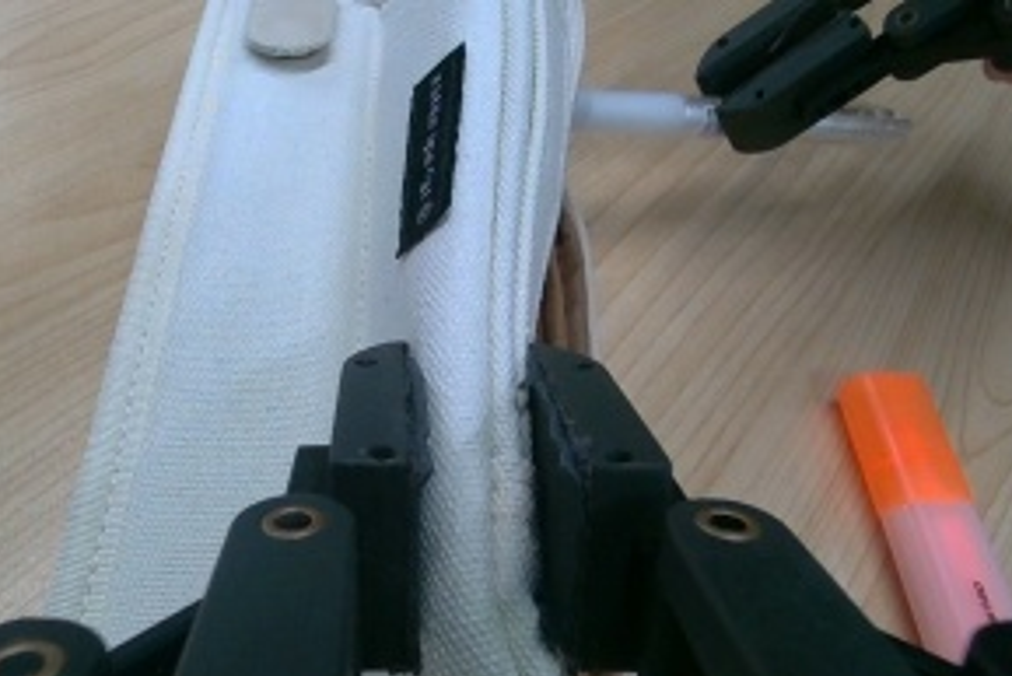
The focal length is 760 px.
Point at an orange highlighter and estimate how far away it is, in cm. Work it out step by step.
Location: (957, 593)
Edges: (884, 526), (970, 496)
Apparent size = √((970 − 884)² + (526 − 496)²) = 91 px
Physical size ≈ 2.3 cm
Distance = focal length × physical size ÷ apparent size = 760 × 2.3 ÷ 91 = 19.2 cm
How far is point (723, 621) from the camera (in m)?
0.064
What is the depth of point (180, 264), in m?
0.193
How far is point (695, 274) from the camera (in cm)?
23.9
